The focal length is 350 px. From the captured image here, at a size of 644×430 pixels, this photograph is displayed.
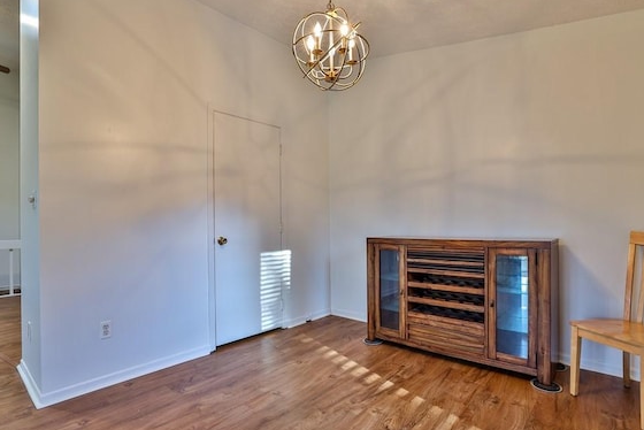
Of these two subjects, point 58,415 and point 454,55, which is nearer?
point 58,415

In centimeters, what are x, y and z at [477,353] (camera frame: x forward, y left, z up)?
(263, -117, -104)

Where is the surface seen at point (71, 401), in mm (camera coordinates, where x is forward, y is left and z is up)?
(2140, 1531, -1146)

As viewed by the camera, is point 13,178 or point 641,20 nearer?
point 641,20

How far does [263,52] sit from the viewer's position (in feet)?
11.2

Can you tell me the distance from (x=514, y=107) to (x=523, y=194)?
75cm

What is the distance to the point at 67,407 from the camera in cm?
208

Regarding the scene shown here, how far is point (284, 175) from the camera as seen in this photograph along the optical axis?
3633mm

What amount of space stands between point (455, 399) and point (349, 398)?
0.67 meters

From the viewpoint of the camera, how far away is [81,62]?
2.27 meters

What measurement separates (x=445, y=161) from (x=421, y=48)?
113 cm

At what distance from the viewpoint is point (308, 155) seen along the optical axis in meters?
3.90

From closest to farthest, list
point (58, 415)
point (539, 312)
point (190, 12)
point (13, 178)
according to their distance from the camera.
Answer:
point (58, 415) → point (539, 312) → point (190, 12) → point (13, 178)

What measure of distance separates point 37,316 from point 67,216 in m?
0.65

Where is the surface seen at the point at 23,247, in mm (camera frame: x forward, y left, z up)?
(2613, 2209, -245)

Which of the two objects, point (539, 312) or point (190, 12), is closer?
point (539, 312)

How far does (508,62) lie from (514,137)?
2.12ft

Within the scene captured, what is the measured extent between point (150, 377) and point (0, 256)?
441 centimetres

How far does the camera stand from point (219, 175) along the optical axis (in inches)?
119

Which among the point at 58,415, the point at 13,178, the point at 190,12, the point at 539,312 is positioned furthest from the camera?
the point at 13,178

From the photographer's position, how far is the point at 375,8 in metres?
2.80

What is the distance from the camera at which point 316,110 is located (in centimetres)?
401

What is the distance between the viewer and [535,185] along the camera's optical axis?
292cm
